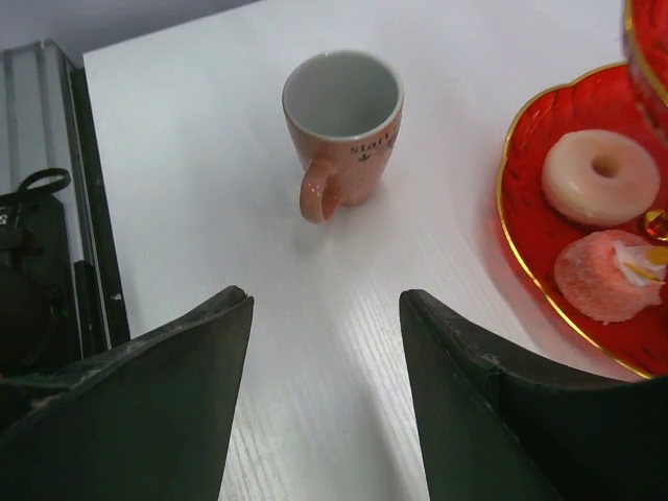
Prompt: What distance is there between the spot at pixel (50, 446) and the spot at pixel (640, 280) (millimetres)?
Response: I get 269 mm.

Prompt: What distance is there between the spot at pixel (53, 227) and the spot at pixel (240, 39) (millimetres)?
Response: I get 234 mm.

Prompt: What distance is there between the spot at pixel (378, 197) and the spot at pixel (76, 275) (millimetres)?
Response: I get 220 mm.

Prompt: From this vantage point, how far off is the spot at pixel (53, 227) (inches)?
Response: Looks like 11.6 in.

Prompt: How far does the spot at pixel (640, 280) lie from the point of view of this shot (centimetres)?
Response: Roughly 22.4 cm.

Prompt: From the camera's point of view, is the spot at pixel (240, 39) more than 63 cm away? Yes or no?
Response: no

